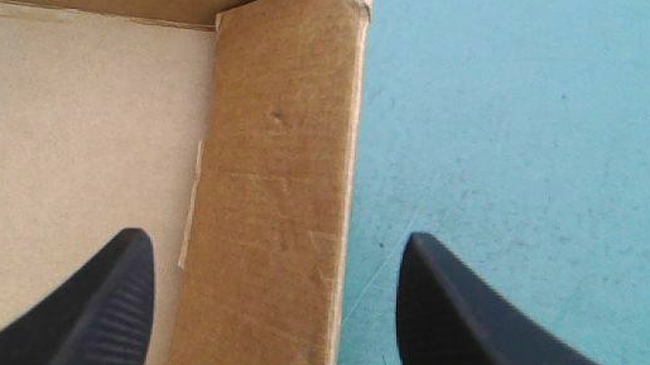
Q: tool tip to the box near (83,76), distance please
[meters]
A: 0.209 m
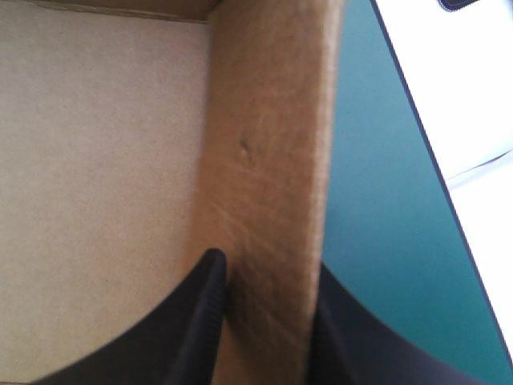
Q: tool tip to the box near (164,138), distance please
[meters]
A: 0.090 m
